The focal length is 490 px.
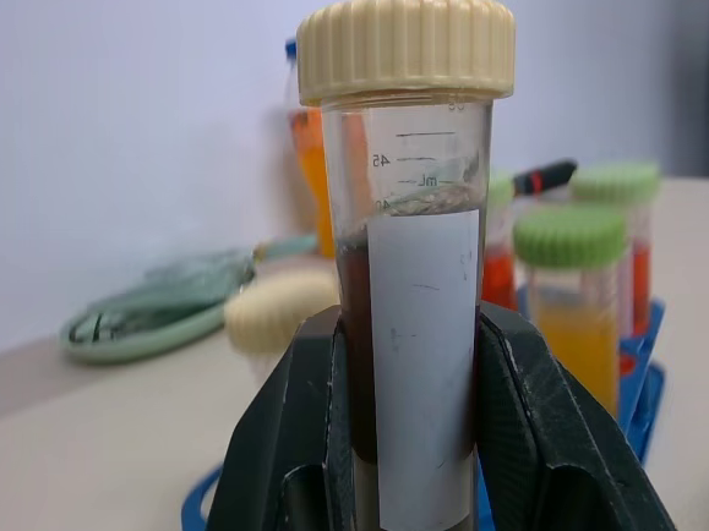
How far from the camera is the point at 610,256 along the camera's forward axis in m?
0.15

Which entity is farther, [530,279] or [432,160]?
[530,279]

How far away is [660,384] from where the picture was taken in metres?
0.24

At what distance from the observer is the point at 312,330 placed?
82 millimetres

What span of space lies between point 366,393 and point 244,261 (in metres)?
0.42

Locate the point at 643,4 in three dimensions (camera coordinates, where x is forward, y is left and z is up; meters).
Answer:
(0.841, -0.505, 0.458)

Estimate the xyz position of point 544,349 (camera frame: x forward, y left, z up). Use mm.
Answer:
(72, -29, -13)

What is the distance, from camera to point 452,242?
0.07m

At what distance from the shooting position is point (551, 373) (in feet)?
0.22

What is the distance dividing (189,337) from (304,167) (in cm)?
23.7

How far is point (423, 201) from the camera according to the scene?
72 mm

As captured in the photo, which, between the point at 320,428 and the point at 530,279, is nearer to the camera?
the point at 320,428

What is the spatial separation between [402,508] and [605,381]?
0.11m

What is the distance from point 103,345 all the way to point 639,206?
41.5 cm

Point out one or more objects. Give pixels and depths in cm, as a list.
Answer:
- maroon tube (414,349): 7.5 cm

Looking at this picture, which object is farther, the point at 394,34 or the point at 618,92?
the point at 618,92

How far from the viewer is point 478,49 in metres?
0.07

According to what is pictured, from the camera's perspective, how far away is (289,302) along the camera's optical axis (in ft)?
0.46
